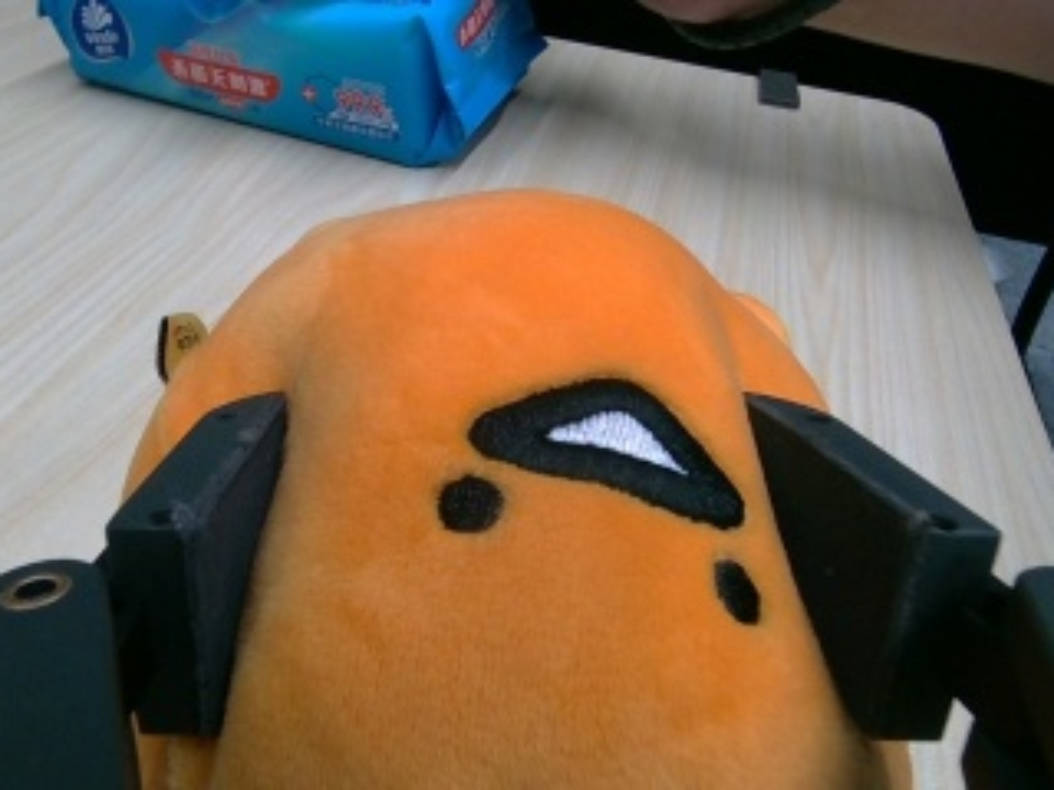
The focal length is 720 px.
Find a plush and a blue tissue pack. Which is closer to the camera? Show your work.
Plush: pixel (528, 627), depth ≈ 6.7 cm
Blue tissue pack: pixel (383, 77), depth ≈ 28.4 cm
Comparison: 6.7 < 28.4
Closer: plush
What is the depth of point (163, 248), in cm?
25.8
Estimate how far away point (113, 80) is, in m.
0.33
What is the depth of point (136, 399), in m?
0.21
